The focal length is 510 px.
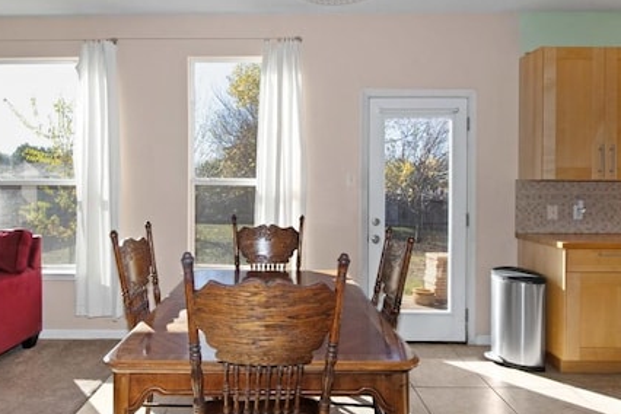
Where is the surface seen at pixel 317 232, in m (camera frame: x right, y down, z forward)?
(0.04, 0.22, 4.41)

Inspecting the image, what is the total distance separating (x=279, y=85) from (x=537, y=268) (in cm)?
254

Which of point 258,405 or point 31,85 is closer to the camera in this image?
point 258,405

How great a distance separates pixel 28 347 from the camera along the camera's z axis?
402 cm

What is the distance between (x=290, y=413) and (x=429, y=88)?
3447 millimetres

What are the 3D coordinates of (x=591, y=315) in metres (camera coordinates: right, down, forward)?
(1.98, 0.77, 3.87)

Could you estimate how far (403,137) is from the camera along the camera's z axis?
14.7 ft

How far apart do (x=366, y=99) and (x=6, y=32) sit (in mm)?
3227

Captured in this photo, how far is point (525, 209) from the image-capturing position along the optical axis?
4515 millimetres

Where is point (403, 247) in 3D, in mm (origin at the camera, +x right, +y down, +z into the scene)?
(427, 187, 2462)

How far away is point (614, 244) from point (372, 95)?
6.90ft

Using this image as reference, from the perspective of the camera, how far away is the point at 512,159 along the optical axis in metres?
4.52

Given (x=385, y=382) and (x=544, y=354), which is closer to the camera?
(x=385, y=382)

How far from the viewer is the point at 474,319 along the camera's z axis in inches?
178

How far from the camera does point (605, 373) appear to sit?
3.91m

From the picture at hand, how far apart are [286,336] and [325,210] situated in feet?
9.66

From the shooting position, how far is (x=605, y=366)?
12.9ft

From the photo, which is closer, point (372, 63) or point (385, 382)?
point (385, 382)

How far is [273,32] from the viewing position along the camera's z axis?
14.3 feet

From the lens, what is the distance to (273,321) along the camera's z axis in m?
1.49

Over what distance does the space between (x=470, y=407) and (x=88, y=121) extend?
3564 millimetres
